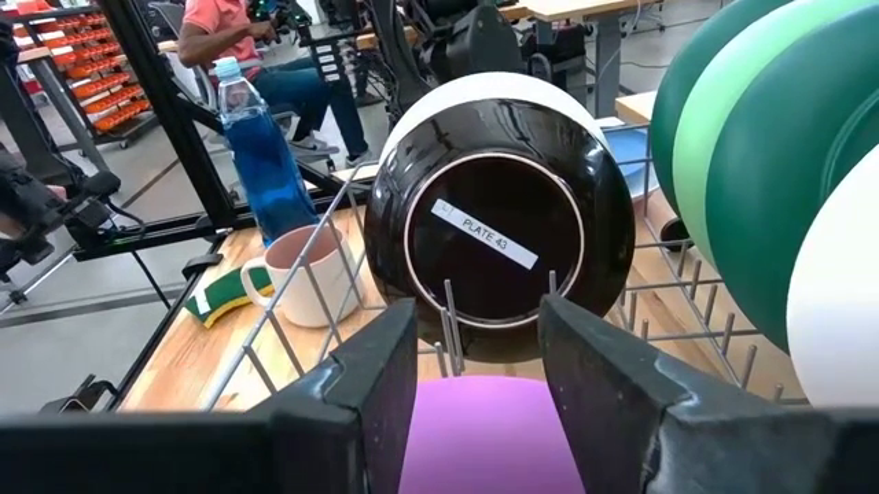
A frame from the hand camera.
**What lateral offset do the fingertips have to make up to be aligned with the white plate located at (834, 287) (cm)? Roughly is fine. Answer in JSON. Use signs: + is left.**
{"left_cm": -18}

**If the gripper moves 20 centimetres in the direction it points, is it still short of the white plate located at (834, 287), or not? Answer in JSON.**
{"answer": false}

